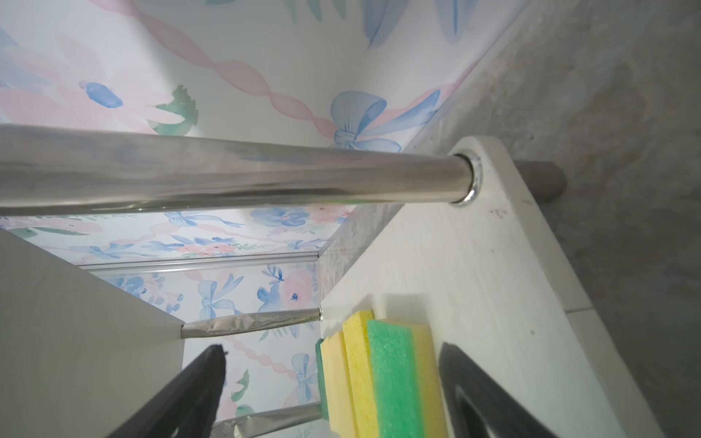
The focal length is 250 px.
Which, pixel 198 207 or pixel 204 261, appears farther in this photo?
pixel 204 261

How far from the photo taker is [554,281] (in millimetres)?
100

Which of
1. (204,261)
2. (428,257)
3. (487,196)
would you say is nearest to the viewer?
(487,196)

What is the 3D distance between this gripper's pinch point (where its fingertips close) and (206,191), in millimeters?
76

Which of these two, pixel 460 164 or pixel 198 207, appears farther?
pixel 460 164

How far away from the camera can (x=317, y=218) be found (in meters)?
0.602

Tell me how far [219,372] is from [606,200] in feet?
0.659

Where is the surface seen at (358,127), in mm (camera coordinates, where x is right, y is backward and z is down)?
(33, -305, -106)

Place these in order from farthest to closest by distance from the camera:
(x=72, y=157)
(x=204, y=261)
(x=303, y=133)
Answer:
1. (x=204, y=261)
2. (x=303, y=133)
3. (x=72, y=157)

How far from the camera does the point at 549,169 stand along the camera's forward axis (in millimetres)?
148

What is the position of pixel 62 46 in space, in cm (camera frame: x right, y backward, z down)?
(-20.8, -19.0, -12.6)

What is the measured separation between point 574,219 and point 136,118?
0.386 metres

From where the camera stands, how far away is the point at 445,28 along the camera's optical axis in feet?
0.649

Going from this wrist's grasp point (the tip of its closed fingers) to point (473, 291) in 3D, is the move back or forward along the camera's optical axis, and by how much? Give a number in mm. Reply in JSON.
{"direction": "forward", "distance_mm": 43}

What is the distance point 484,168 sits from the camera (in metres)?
0.126

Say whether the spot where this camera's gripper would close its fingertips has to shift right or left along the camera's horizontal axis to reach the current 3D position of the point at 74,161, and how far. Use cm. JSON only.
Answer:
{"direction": "left", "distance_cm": 8.4}

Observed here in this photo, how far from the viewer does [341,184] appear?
110mm

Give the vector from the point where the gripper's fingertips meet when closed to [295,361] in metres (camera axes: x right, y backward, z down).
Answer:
(-0.127, -0.766, 0.418)

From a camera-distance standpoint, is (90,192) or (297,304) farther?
(297,304)

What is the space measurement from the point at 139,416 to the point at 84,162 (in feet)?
0.250

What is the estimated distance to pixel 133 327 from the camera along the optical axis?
298 millimetres

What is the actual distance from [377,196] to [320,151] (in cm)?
3.4

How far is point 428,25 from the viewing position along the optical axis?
195mm

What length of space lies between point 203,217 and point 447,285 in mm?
530

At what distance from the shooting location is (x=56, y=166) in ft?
0.262

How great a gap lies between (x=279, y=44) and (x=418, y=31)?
0.374ft

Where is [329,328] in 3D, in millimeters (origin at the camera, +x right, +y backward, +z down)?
(-5, -471, 196)
